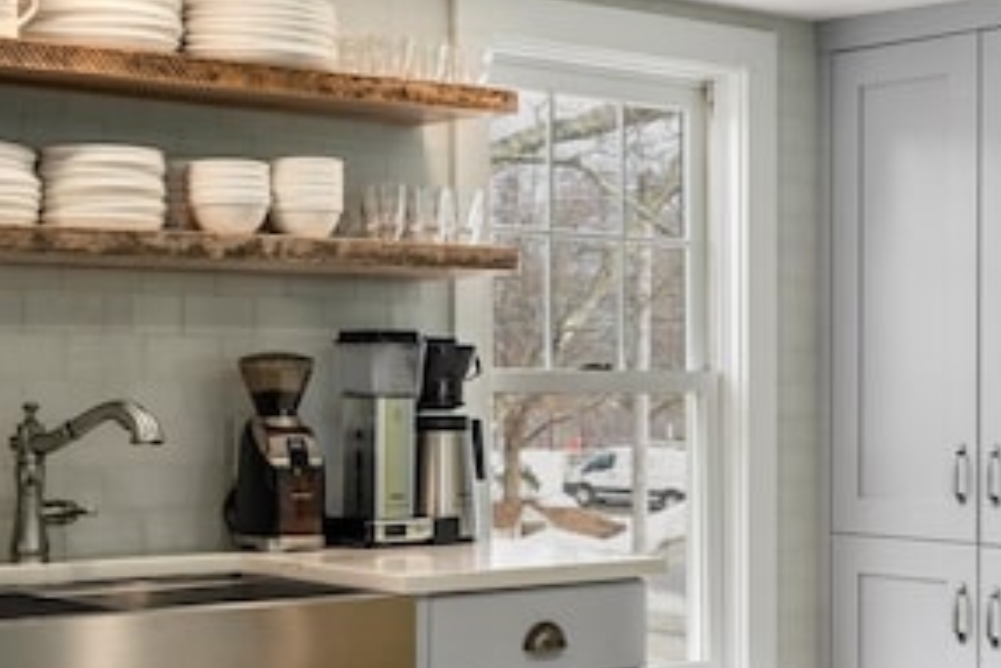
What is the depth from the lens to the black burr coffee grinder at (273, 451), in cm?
398.8
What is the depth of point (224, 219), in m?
3.785
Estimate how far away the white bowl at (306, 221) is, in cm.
390.4
